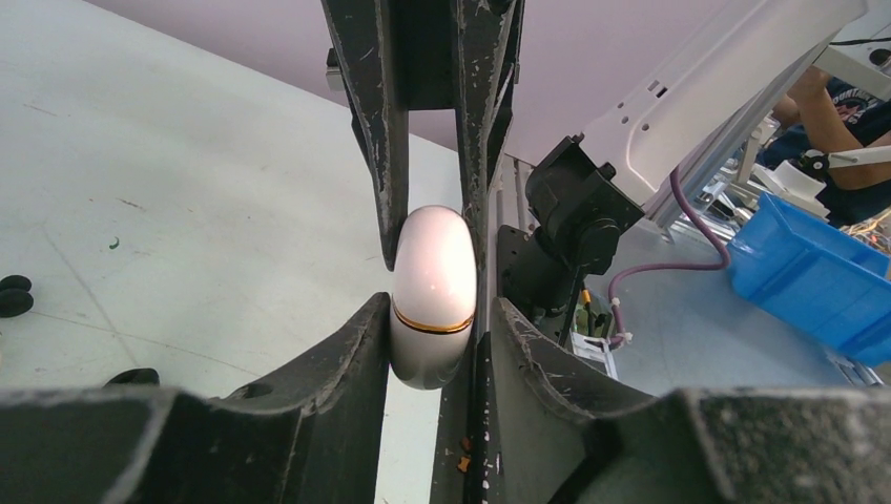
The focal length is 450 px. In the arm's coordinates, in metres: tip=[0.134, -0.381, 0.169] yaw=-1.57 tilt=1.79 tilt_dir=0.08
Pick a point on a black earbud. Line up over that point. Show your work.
Black earbud: pixel (17, 301)
Where the gripper would land: (441, 306)
Gap right in the image ≈ -0.198 m
Gap up in the image ≈ 0.076 m
Image right, in the arm's axes = (cos(yaw), sin(yaw)) = (cos(-1.57), sin(-1.57)) = (0.001, -1.000)
Image up, in the arm's axes = (-sin(yaw), cos(yaw)) = (1.000, 0.001)
Move = gap right × image right + gap up × image up = -0.198 × (0.001, -1.000) + 0.076 × (1.000, 0.001) = (0.076, 0.198) m
New position = tip + move = (0.134, -0.381) + (0.076, 0.198) = (0.210, -0.183) m
Distance to move = √(0.076² + 0.198²) = 0.212 m
Lined up already (within 0.02 m)? 0.212 ≥ 0.02, so no
